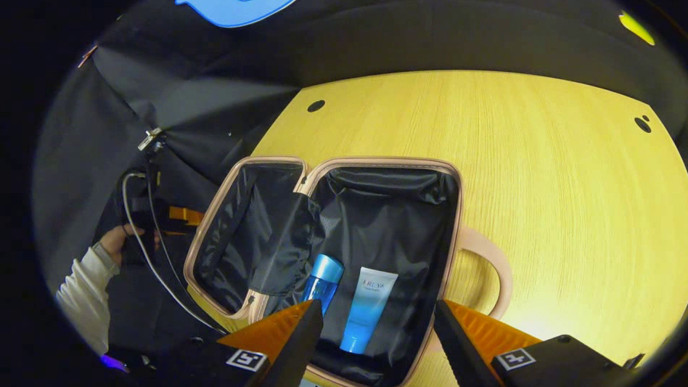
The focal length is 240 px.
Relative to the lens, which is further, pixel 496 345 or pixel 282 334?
pixel 282 334

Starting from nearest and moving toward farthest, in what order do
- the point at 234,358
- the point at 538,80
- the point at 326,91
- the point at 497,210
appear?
the point at 234,358, the point at 497,210, the point at 538,80, the point at 326,91

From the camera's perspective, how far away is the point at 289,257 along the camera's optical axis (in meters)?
0.329

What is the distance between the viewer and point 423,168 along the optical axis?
0.290 m

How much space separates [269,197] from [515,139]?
0.459m

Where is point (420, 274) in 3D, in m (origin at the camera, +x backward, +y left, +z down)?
(-0.283, -0.101, 0.123)

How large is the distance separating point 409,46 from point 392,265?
0.487 meters

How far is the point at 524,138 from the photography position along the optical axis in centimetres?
29.5

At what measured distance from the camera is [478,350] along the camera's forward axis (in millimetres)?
67

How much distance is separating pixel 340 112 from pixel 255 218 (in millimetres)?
340

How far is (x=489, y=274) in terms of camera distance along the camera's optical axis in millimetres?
241

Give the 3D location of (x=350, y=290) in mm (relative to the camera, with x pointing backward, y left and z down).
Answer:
(-319, -6, 164)

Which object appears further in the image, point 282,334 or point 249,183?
point 249,183

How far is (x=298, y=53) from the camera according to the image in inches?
18.07

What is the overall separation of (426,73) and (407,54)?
3.00 inches

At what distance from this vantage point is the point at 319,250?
0.372m

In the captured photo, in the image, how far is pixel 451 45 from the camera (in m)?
0.348
